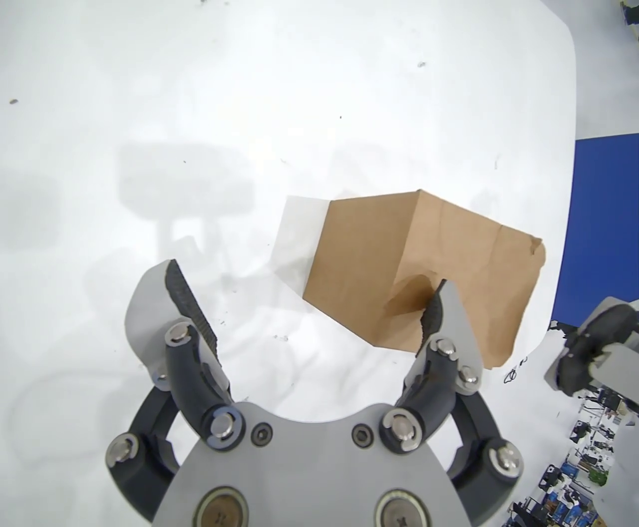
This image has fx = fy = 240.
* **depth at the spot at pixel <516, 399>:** 255cm
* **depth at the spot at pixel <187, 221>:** 14cm
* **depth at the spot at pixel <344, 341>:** 21cm
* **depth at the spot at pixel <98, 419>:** 13cm
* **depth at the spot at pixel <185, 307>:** 9cm
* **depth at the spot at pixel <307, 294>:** 18cm
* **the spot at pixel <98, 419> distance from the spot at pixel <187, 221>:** 13cm
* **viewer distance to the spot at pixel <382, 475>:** 5cm
